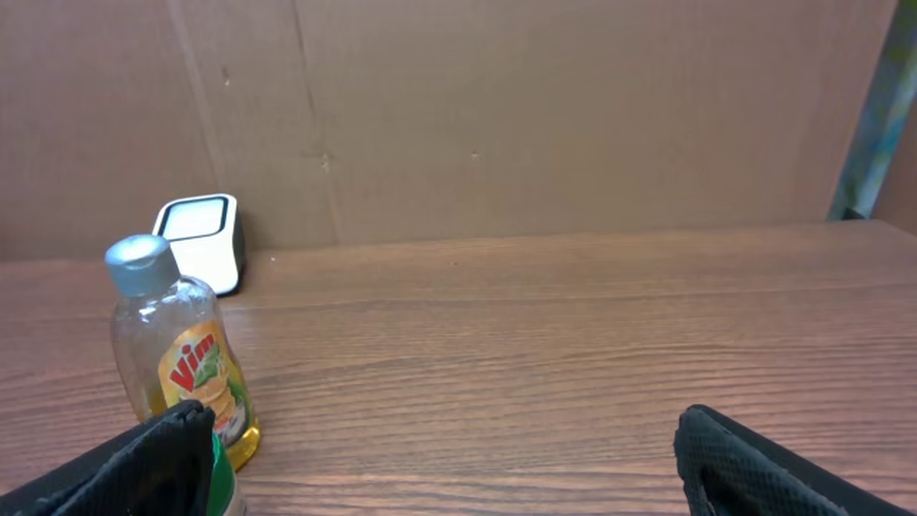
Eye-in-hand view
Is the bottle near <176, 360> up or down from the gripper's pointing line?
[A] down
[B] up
A
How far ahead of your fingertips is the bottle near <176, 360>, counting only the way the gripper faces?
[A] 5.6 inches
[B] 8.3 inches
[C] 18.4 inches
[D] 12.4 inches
A
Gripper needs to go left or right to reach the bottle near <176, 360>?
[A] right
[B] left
B
